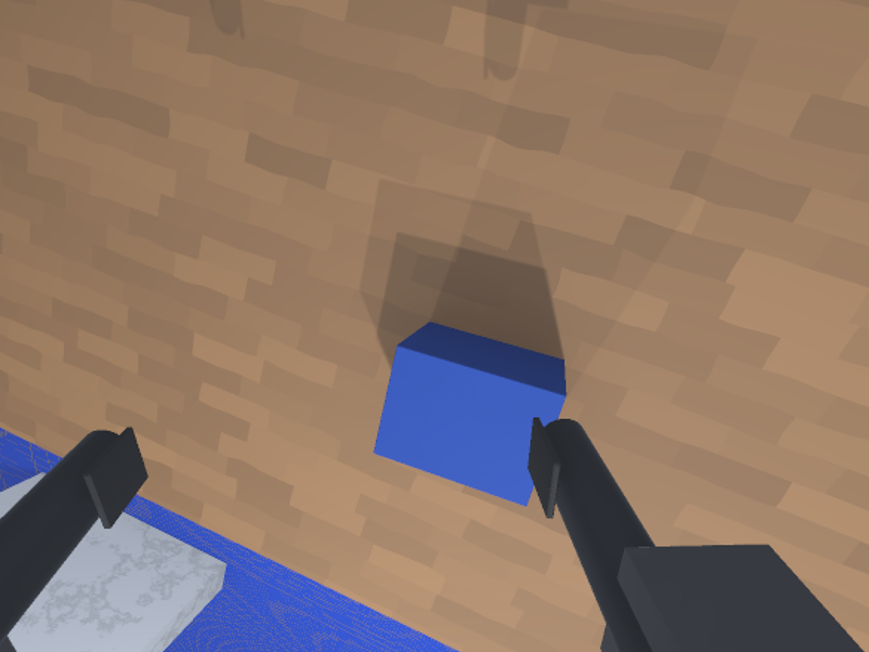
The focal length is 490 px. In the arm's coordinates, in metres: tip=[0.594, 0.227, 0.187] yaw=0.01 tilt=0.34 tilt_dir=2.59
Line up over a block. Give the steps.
Block: at (468, 409)
Going straight down, the gripper lands at: (456, 328)
Error right in the picture ≈ 0.016 m
Error up in the picture ≈ -0.022 m
Picture right, in the arm's axes = (cos(yaw), sin(yaw)) = (cos(0.01), sin(0.01)) = (1.000, 0.010)
Picture up, in the arm's axes = (-sin(yaw), cos(yaw)) = (-0.010, 1.000)
Move = error right × picture right + error up × picture up = 0.016 × (1.000, 0.010) + (-0.022) × (-0.010, 1.000) = (0.016, -0.022) m
Goal = tip + move = (0.594, 0.227) + (0.016, -0.022) = (0.610, 0.205) m
Distance to move = √(0.016² + (-0.022)²) = 0.027 m
Lined up to begin with (within 0.02 m)? 0.027 ≥ 0.02, so no
